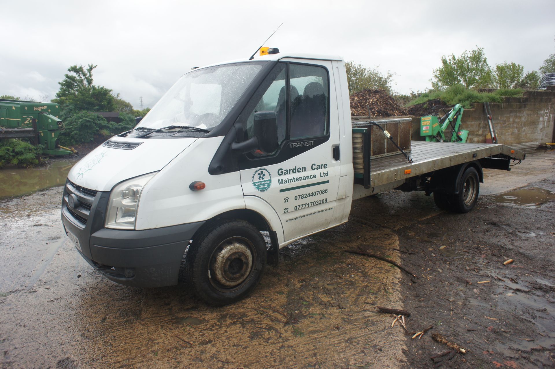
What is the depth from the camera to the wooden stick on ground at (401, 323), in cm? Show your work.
Edge pixels: (393, 314), (408, 334)
Actual span parallel to the image plane ~ 20.6 cm
Span in pixels = sqrt((408 - 393)**2 + (334 - 314)**2) = 25 px
Focal length ~ 350 px
Depth = focal length * actual span / span in pixels = 350 * 20.6 / 25 = 288.4 cm
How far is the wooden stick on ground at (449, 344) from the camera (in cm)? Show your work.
Edge pixels: (432, 334), (465, 353)
Actual span parallel to the image plane ~ 28.9 cm
Span in pixels = sqrt((465 - 432)**2 + (353 - 334)**2) = 38 px
Depth = focal length * actual span / span in pixels = 350 * 28.9 / 38 = 266.2 cm
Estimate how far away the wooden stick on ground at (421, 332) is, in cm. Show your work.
Edge pixels: (412, 339), (431, 325)
Actual span parallel to the image plane ~ 18.3 cm
Span in pixels = sqrt((431 - 412)**2 + (339 - 325)**2) = 24 px
Depth = focal length * actual span / span in pixels = 350 * 18.3 / 24 = 266.9 cm
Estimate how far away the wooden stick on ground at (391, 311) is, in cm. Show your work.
Edge pixels: (378, 309), (410, 313)
Actual span parallel to the image plane ~ 27.7 cm
Span in pixels = sqrt((410 - 378)**2 + (313 - 309)**2) = 32 px
Depth = focal length * actual span / span in pixels = 350 * 27.7 / 32 = 303.0 cm
